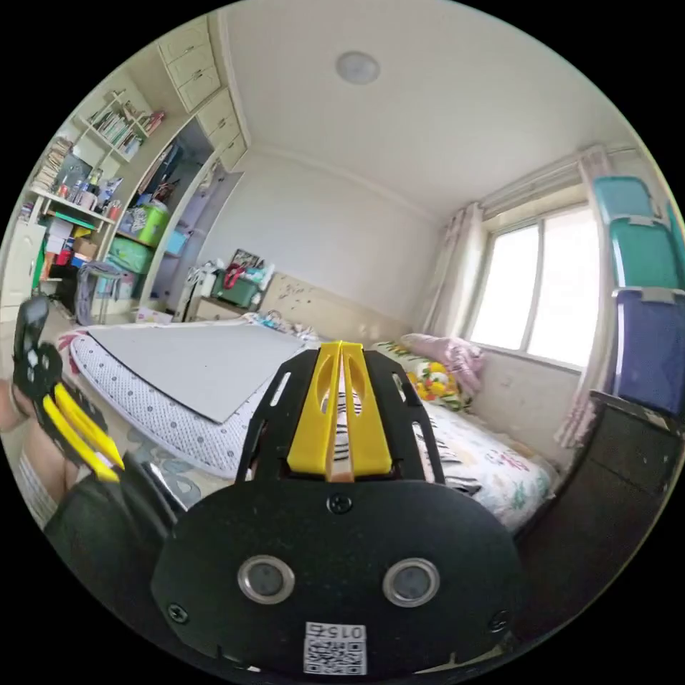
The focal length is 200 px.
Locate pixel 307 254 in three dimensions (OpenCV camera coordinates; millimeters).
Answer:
(-524, -1309, 2848)

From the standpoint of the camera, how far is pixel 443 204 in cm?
268.8

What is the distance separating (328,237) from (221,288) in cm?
172.5

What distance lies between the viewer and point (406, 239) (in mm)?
3090

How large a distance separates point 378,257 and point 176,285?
3258 millimetres

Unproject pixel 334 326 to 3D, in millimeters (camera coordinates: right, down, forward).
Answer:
(-117, -235, 2996)

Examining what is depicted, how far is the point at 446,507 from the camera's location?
39mm

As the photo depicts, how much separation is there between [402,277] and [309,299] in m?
1.537

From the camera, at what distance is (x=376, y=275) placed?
10.058ft

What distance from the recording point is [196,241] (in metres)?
2.474

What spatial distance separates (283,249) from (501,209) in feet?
10.256

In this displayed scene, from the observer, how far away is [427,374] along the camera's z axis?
149.0cm

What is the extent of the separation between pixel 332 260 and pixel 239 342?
7.789 feet

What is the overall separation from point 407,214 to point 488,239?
56.41 inches

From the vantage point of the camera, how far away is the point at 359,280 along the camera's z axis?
3029mm

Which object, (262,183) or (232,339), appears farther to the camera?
(262,183)

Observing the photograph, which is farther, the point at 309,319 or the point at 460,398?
the point at 309,319

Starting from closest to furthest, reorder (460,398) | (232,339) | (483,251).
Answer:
1. (232,339)
2. (460,398)
3. (483,251)

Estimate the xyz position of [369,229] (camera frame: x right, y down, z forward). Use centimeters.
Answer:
(42.8, -181.2, 296.7)

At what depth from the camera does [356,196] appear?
2.862m

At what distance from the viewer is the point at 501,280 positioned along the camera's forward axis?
2.008 m

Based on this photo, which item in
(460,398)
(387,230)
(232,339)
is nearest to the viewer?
(232,339)

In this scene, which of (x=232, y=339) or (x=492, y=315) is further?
(x=492, y=315)
